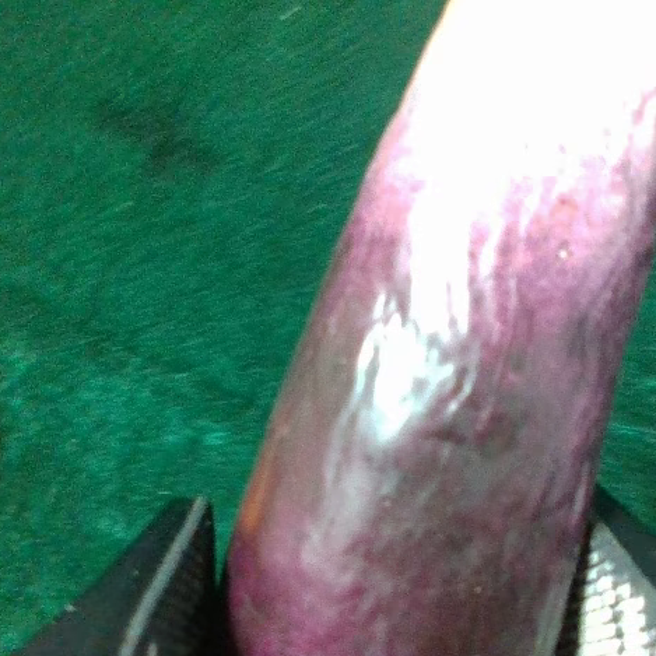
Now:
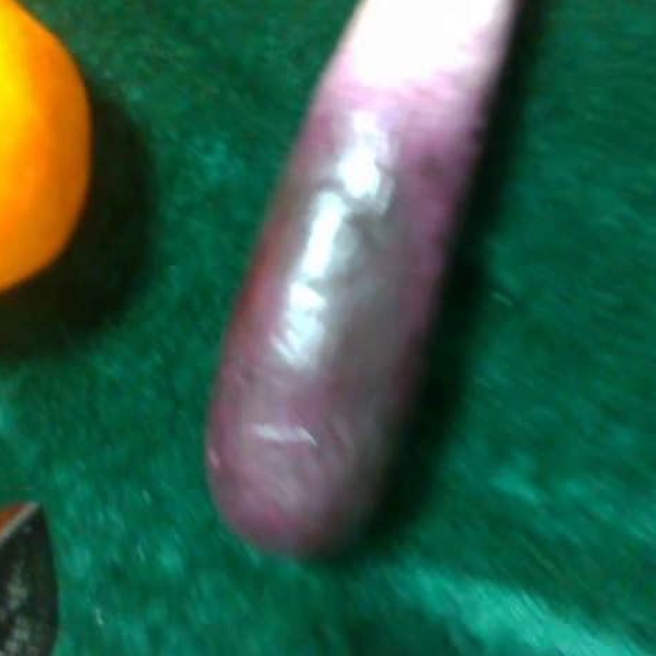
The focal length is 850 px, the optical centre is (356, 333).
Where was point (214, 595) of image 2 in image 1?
out of view
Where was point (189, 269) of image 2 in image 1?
[22, 435]
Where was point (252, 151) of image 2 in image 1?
[45, 340]
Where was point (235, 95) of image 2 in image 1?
[24, 304]
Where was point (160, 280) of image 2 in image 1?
[3, 449]
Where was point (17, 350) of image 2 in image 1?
out of view
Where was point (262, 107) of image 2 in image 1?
[44, 307]
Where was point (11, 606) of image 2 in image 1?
on the gripper
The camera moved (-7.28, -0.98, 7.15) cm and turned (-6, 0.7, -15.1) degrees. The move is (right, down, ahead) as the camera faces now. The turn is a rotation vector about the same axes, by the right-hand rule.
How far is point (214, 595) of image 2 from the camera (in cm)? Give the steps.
Match in image 1: out of view, so can't triangulate
Estimated depth ≈ 20.6 cm
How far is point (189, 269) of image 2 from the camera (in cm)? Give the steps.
Match in image 1: (22, 435)
Lens distortion: small
With the camera's turn undone = (22, 435) rotated by (6, -0.7, 15.1) degrees = (7, 255)
Shift in x = 7 − 189 = -182 px
Pixels from centre = 7 − 356 = -349 px
Depth = (focal length × move right − pixels from centre × move ahead) / shift = (850 × (-7.28) − (-349) × 7.15) / (-182) = (-6188 − (-2495.35)) / (-182) = -3692.65 / (-182) = 20.3 cm
